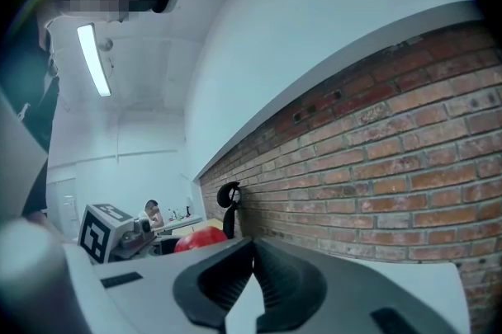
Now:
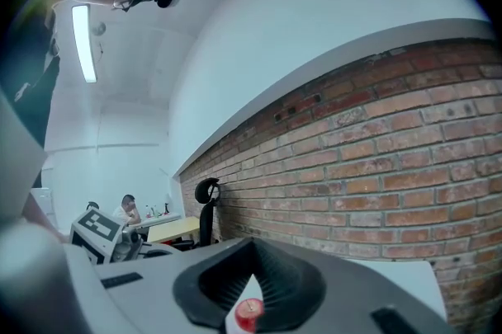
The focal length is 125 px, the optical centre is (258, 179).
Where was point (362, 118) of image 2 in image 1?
[387, 114]
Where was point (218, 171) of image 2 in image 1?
[238, 174]
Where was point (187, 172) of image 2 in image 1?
[207, 176]
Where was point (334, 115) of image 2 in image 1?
[357, 111]
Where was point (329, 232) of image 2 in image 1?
[355, 234]
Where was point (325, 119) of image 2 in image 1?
[348, 117]
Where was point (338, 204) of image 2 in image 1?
[366, 206]
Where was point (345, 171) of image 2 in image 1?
[372, 171]
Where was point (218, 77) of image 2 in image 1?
[232, 81]
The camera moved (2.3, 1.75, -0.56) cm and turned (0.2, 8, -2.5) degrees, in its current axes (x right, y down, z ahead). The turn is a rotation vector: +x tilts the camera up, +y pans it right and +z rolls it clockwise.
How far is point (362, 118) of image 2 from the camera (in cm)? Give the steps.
Match in image 1: (387, 114)
Lens distortion: too large to triangulate
Estimated depth ≈ 31.0 cm
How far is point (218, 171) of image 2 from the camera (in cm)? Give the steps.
Match in image 1: (238, 174)
Lens distortion: small
Corrected for the turn = (238, 174) rotated by (-0.2, -8, 2.5) degrees = (220, 173)
Disparity in x = 220 - 218 = 2 px, too small to triangulate
Estimated depth ≈ 97.3 cm
